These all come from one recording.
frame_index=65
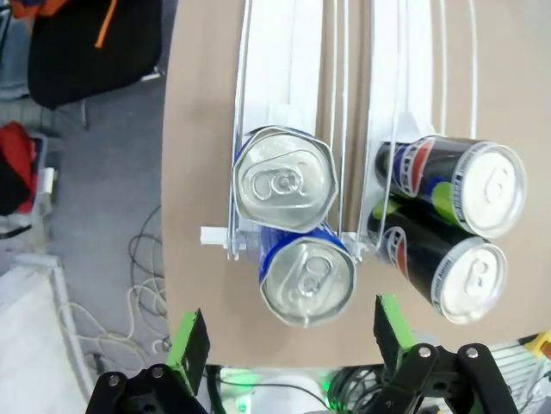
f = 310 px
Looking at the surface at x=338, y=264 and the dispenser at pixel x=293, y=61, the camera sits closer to the surface at x=338, y=264.
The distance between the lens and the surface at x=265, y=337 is 333mm.
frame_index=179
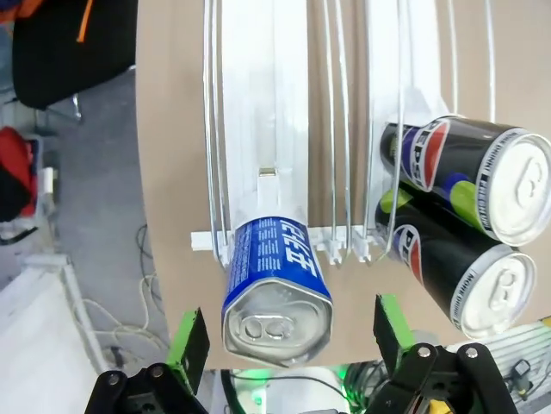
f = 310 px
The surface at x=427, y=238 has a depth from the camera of 174mm.
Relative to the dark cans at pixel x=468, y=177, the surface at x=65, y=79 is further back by 495mm.
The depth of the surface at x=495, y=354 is 557mm.
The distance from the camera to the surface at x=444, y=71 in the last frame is 229mm.
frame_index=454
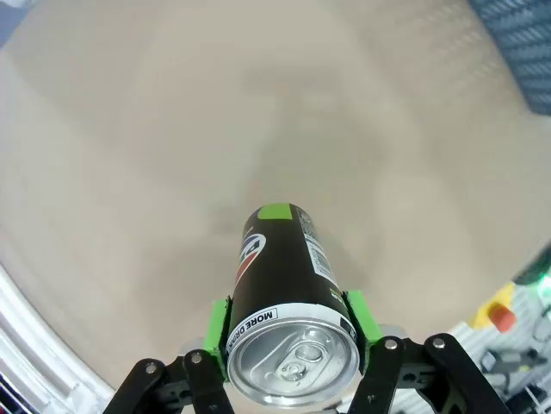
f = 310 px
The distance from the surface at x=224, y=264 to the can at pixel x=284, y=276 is 174mm.
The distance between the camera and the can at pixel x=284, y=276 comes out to 127mm.
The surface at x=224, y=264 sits 291mm from the camera.
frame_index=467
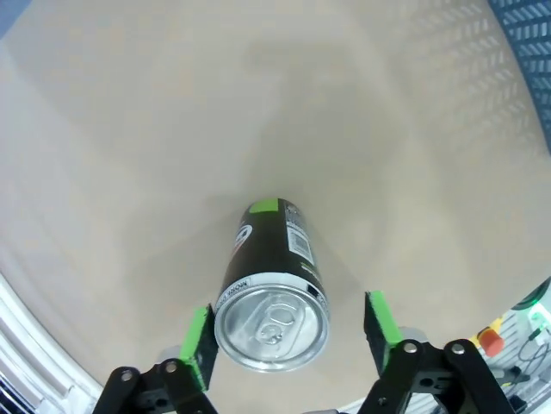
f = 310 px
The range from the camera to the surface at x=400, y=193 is 259mm.
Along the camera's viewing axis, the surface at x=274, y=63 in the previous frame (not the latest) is 242mm out.
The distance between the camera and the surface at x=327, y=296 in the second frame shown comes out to 129mm.
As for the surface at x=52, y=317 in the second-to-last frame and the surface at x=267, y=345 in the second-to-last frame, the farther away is the surface at x=52, y=317 in the second-to-last frame.
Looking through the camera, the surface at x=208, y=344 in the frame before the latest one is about 112mm away.
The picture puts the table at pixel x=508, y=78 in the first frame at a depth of 273mm.
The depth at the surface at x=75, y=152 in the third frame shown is 253mm.
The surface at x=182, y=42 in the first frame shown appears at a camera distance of 248mm.
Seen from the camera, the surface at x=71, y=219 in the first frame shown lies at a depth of 1200mm.
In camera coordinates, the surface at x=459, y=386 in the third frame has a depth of 78mm.
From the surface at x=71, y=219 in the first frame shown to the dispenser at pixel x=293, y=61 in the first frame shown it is 1359mm.
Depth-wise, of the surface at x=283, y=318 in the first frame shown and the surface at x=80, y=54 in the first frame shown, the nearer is the surface at x=283, y=318 in the first frame shown.
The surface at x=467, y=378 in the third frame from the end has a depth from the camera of 80mm.
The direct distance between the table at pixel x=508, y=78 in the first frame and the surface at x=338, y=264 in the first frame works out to 332mm.
